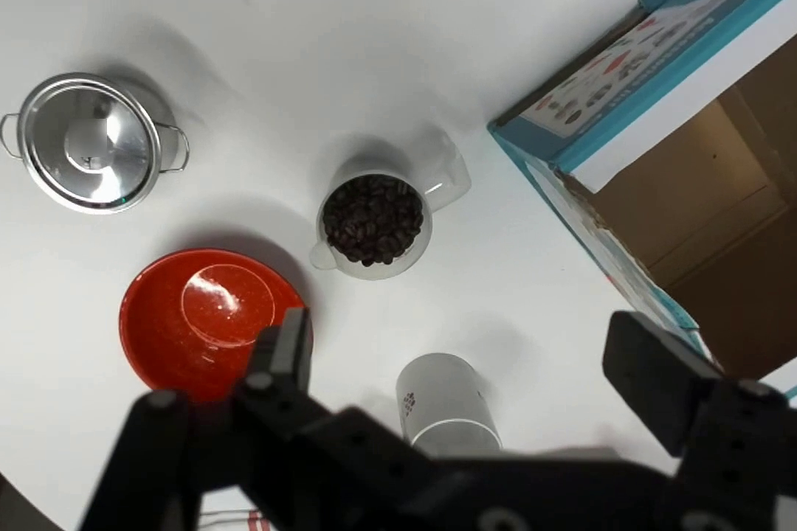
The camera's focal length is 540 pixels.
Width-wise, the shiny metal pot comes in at 11.1cm.
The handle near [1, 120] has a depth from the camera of 43.5cm.
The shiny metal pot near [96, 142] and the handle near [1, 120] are 12.2cm apart.
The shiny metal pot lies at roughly 37.7cm from the camera.
